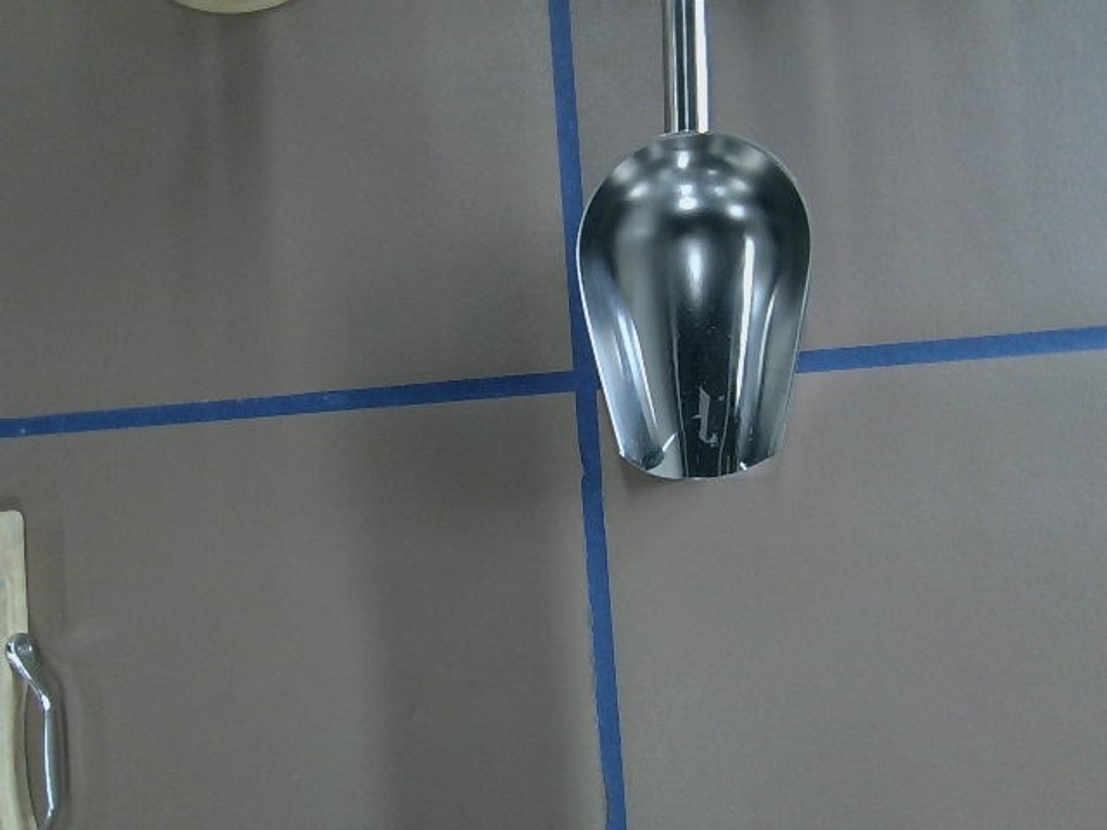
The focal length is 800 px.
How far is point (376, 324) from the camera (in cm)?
38.9
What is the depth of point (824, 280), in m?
0.366
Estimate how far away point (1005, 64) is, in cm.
35.9
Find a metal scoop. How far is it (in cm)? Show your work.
Pixel: (694, 242)
Endpoints: (578, 239), (808, 239)
Size in the image = 808 - 578 = 230 px
True size: about 9.5 cm
Distance = focal length * true size / size in the image = 800 * 9.5 / 230 = 33.0 cm
